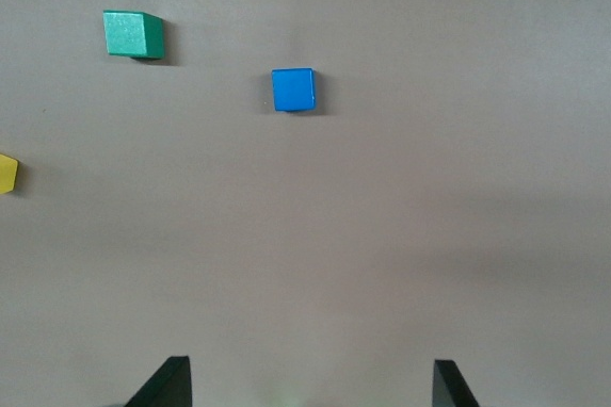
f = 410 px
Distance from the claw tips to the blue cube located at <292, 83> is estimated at 40 centimeters.
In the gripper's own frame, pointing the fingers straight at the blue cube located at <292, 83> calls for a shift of 5 centimeters left and 18 centimeters up.
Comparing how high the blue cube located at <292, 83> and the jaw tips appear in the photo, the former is higher.
